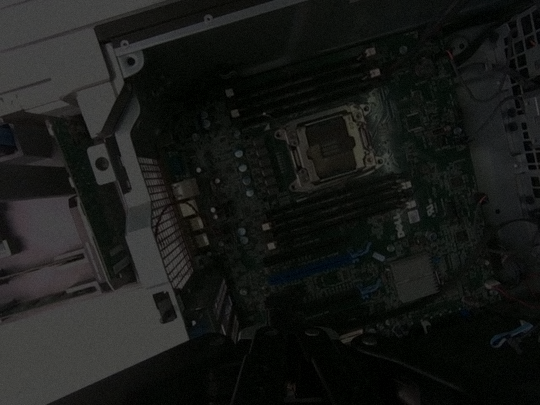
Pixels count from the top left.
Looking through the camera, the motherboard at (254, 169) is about 14 inches away.
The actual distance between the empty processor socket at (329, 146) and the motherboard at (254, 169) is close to 3 inches.
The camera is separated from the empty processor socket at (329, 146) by 14 inches.
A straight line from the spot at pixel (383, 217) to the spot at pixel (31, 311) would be 15 inches long.
